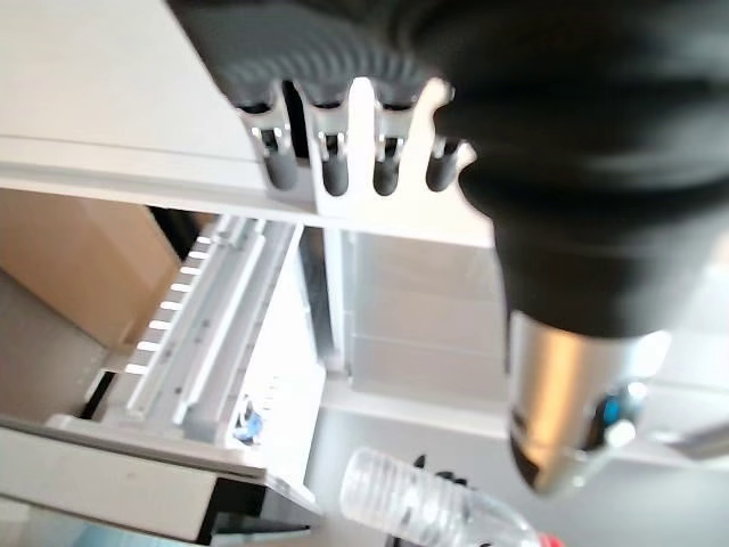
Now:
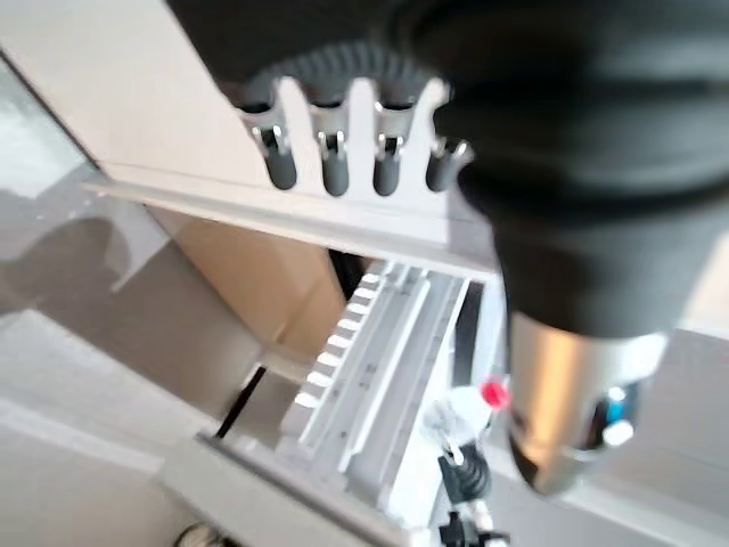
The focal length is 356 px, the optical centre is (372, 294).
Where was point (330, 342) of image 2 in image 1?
[162, 307]
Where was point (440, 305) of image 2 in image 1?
[274, 257]
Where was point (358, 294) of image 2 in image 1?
[191, 256]
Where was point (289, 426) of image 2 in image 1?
[116, 397]
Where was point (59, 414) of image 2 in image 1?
out of view
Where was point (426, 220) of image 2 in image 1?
[240, 168]
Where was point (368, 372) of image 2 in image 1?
[203, 327]
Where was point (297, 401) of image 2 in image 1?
[124, 371]
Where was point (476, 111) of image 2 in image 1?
on the gripper
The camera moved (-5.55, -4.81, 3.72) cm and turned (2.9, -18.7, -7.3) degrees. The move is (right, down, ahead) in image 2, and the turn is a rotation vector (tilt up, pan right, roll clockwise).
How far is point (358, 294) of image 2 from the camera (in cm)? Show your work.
Match in image 1: (191, 256)
Lens distortion: small
Corrected for the turn = (191, 256) rotated by (-2.9, 18.7, 7.3) degrees = (325, 264)
Parallax in x = 325 - 358 = -33 px
Pixels from centre = 325 - 372 = -47 px
Depth = (focal length * move right - pixels from centre * move ahead) / parallax = (356 * (-5.55) - (-47) * 3.72) / (-33) = (-1975.8 - (-174.84)) / (-33) = -1800.96 / (-33) = 54.6 cm
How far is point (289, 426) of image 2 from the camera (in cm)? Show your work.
Match in image 1: (116, 397)
Lens distortion: small
Corrected for the turn = (116, 397) rotated by (-2.9, 18.7, 7.3) degrees = (251, 377)
Parallax in y = 377 - 426 = -49 px
Pixels from centre = 377 - 294 = 83 px
Depth = (focal length * move down - pixels from centre * move ahead) / parallax = (356 * (-4.81) - 83 * 3.72) / (-49) = (-1712.36 - 308.76) / (-49) = -2021.12 / (-49) = 41.2 cm
